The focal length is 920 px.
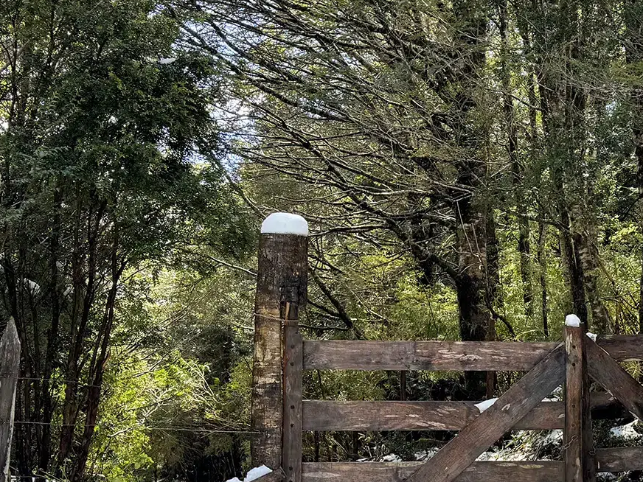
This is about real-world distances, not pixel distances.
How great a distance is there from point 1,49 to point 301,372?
426 cm

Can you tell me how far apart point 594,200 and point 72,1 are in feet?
20.3

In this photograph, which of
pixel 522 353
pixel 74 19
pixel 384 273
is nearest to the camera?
pixel 522 353

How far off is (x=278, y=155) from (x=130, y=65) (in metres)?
4.46

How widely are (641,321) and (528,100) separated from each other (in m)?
3.19

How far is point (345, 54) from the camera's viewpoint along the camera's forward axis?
486 inches

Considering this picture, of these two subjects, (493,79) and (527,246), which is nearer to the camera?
(493,79)

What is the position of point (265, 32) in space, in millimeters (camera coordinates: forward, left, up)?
(11833, 639, 2539)

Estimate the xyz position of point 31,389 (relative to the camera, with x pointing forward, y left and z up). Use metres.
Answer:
(9.03, 2.68, -1.41)

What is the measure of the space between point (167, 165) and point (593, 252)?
5.30 metres

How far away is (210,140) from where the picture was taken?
30.4 feet

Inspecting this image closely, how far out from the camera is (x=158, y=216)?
29.2ft

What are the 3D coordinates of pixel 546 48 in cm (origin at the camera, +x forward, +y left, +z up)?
(1034, -253, 216)

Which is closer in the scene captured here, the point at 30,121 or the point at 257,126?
the point at 30,121

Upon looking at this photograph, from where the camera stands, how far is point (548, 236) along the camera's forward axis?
1360 cm

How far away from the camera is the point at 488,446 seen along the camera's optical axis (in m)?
5.62

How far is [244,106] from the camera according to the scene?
1222cm

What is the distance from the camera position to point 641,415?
228 inches

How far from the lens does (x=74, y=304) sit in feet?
29.2

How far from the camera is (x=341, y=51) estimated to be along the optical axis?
12.3m

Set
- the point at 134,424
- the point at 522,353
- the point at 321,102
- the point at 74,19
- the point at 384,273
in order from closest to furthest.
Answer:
the point at 522,353, the point at 74,19, the point at 134,424, the point at 321,102, the point at 384,273

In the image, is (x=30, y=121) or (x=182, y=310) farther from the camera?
(x=182, y=310)

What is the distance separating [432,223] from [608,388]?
293 inches
